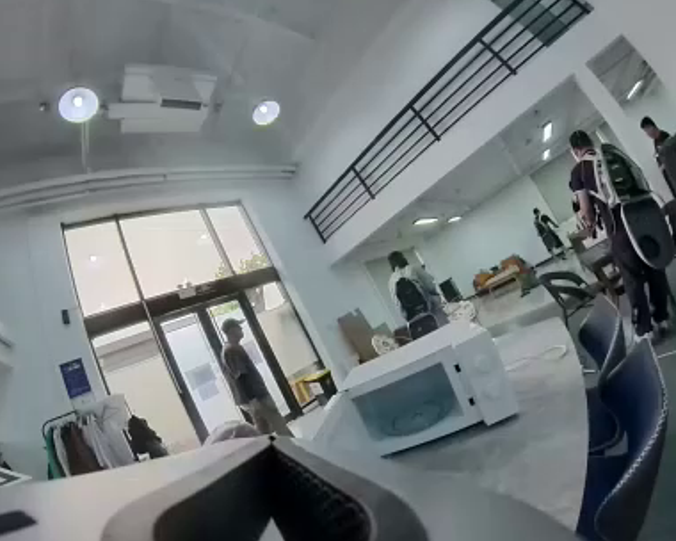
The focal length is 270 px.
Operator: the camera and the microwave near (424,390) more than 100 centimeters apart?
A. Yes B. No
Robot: B
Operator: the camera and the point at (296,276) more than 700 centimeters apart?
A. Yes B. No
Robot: B
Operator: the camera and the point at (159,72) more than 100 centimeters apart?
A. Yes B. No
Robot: A
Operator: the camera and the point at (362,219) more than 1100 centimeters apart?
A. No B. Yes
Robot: A
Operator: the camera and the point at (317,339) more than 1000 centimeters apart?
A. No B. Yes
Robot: A
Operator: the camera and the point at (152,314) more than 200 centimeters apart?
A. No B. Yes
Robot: B
